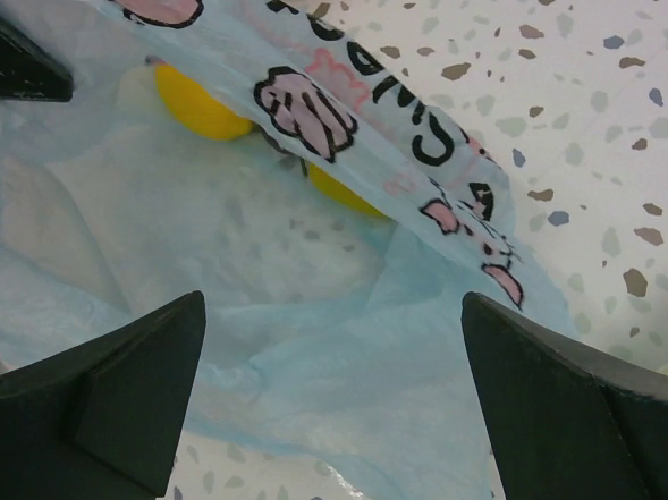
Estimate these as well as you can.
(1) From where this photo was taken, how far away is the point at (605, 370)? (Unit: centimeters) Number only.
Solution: 8.2
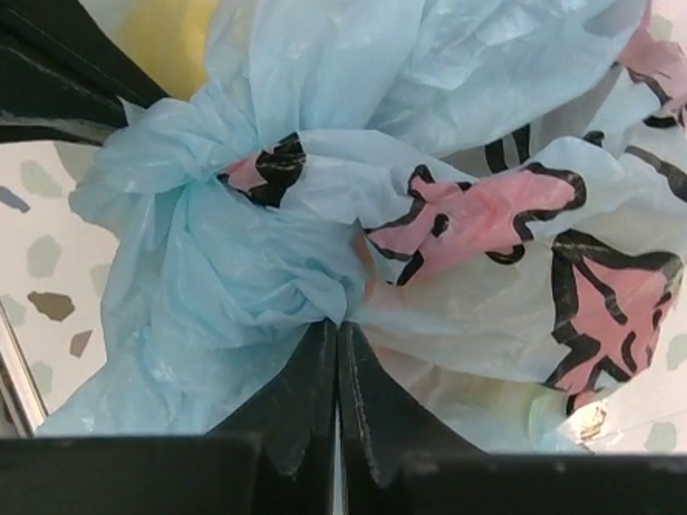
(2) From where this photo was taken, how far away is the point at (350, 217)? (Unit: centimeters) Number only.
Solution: 11.5
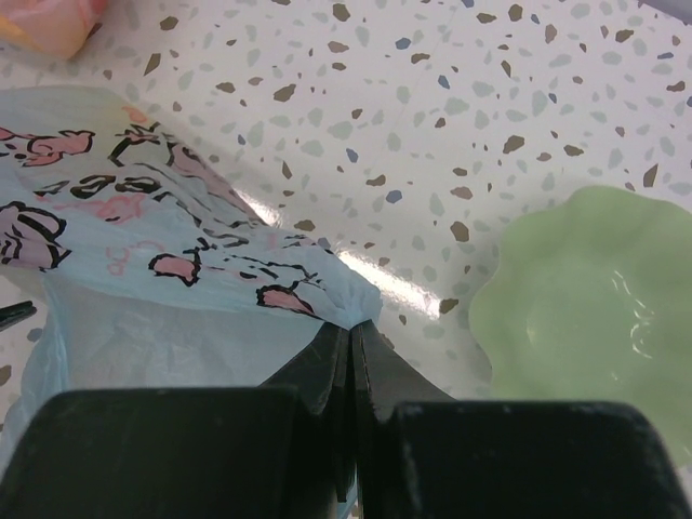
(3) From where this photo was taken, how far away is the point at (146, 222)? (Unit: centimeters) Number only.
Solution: 17.7
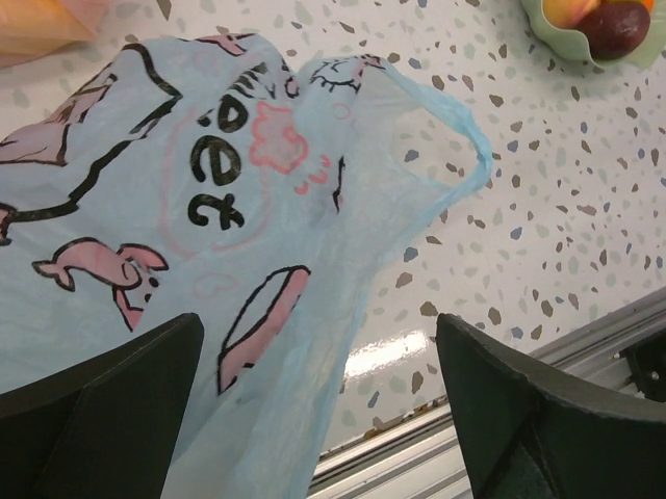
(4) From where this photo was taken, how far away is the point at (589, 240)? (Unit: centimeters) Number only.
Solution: 47.6
